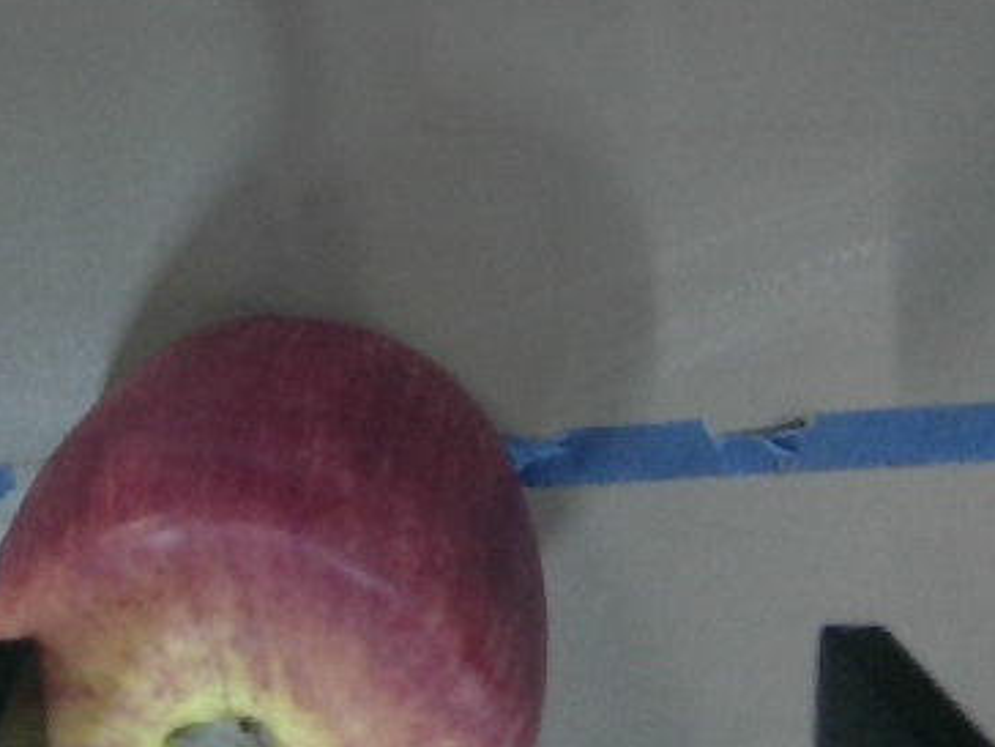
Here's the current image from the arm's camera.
You're trying to reach the maroon apple. Move left or right?
Answer:
left
